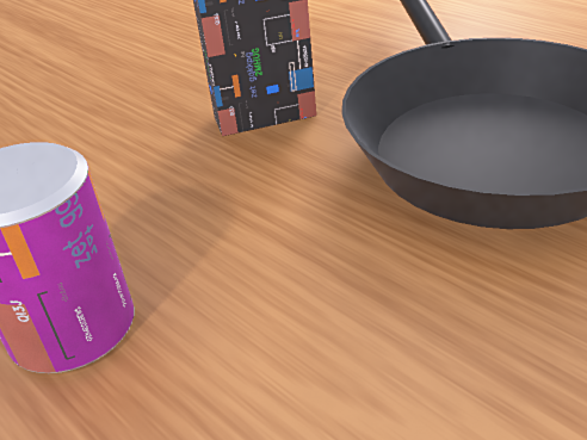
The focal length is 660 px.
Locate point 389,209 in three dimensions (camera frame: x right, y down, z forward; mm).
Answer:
(68, -8, 469)

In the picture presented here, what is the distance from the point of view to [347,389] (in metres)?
0.35

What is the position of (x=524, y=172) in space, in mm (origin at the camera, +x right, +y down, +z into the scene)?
(170, -35, 483)

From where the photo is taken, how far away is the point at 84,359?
37.2 centimetres

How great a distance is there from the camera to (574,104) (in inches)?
21.58

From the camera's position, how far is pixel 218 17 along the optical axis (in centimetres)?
51.1

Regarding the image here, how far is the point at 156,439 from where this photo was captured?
0.34 meters

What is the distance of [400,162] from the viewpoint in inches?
19.98

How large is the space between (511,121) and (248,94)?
8.62 inches

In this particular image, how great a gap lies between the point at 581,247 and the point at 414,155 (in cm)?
14.7

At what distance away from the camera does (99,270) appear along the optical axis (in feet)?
1.17

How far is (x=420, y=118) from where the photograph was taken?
558 millimetres

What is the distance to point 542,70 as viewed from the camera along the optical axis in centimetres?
56.5

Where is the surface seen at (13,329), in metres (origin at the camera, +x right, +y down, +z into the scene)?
(-0.146, 0.057, 0.353)
